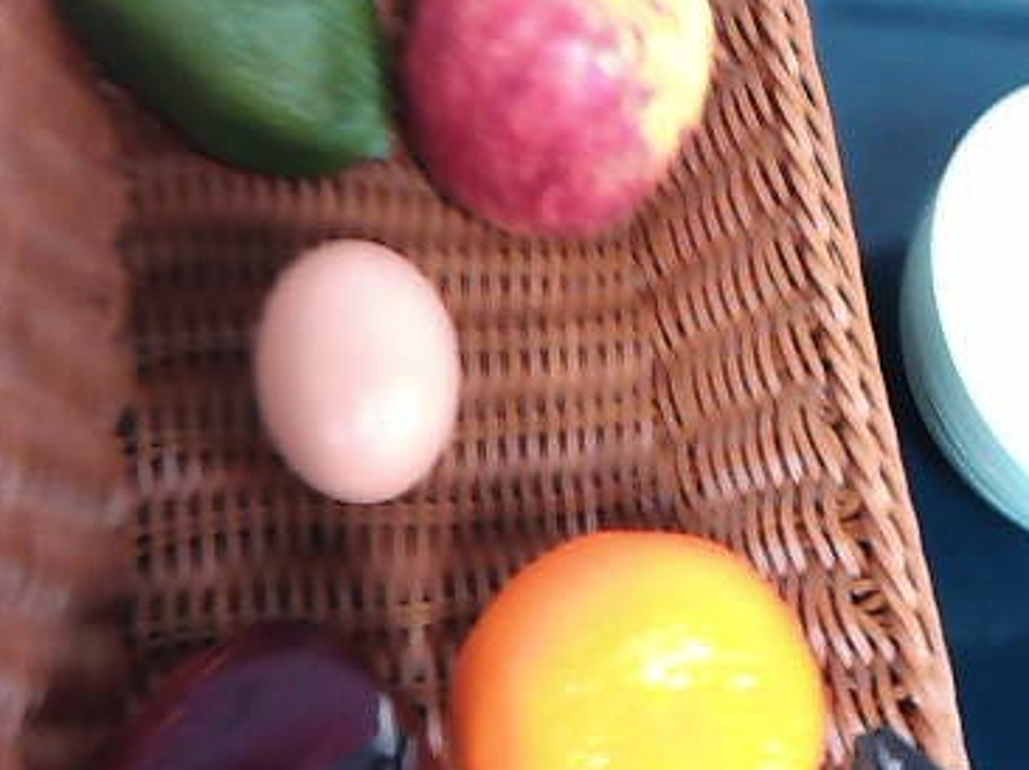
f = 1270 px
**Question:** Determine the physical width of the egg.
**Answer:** Approximately 4.4 cm.

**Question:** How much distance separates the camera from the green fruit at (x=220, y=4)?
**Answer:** Approximately 26.9 cm.

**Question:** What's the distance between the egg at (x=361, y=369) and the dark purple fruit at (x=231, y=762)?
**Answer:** Approximately 8.7 cm.

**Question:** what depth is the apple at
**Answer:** Approximately 27.2 cm.

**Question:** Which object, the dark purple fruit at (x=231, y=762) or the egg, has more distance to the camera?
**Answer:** The egg.

